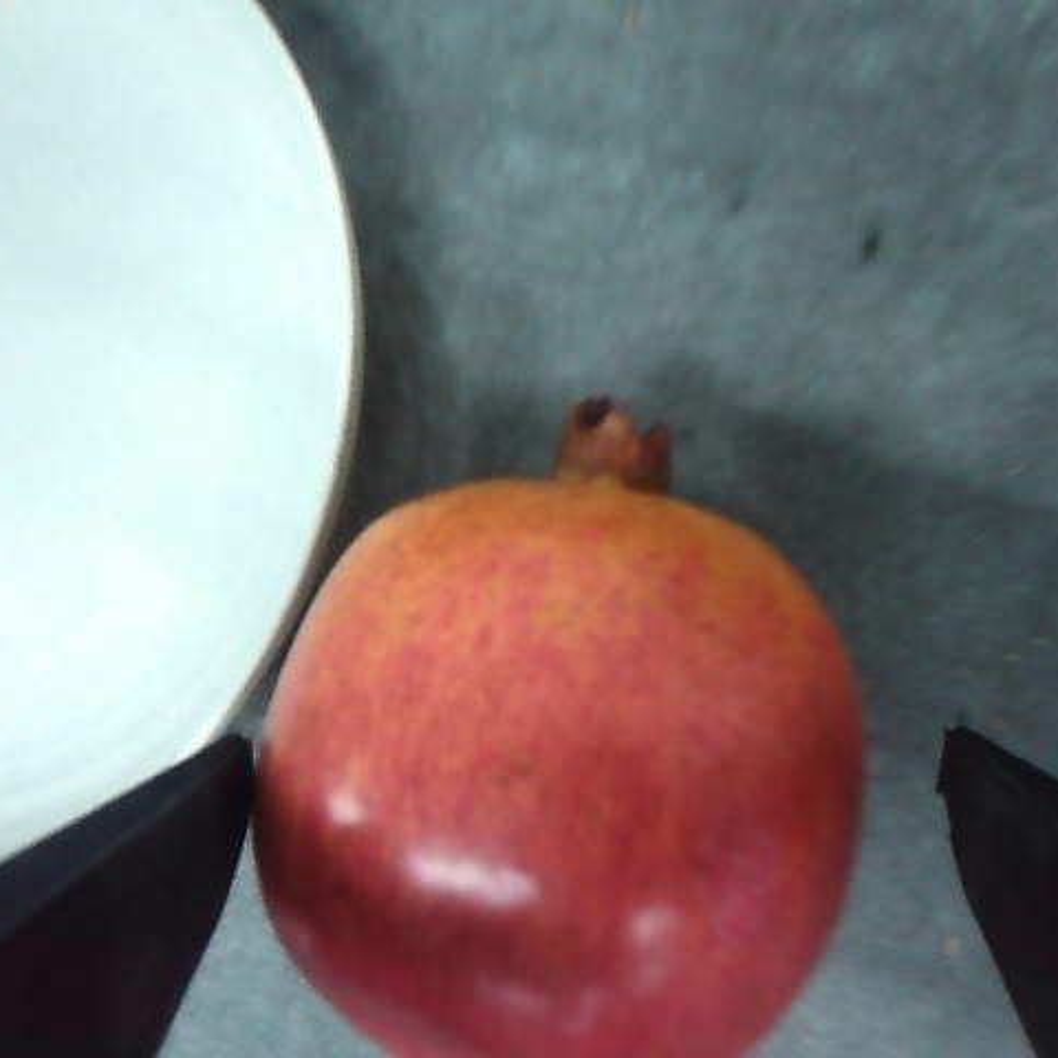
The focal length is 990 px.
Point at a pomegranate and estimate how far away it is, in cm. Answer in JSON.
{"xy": [563, 748], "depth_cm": 9.6}
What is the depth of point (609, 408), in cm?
13.5
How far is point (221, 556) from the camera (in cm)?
18.5
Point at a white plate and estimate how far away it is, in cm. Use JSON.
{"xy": [122, 303], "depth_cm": 19.8}
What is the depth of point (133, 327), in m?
0.20
